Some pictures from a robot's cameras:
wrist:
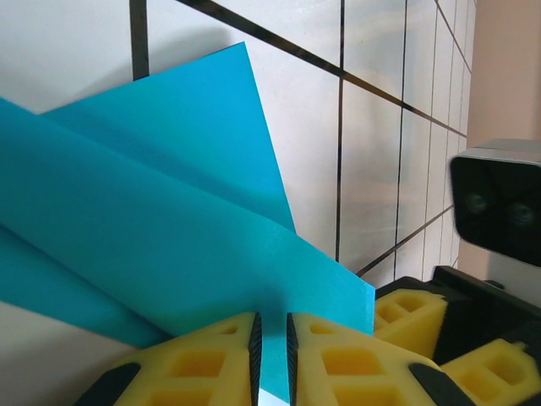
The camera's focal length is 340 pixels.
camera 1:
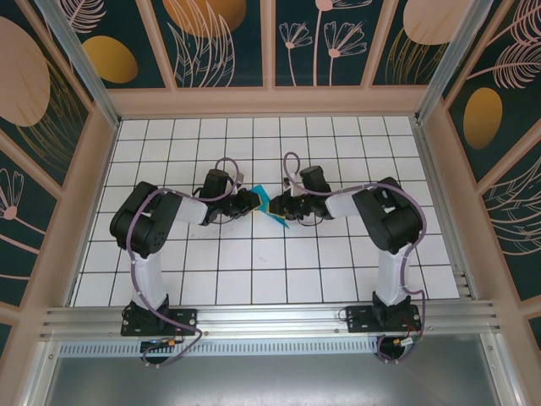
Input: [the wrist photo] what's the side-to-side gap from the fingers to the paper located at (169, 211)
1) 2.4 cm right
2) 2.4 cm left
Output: 2
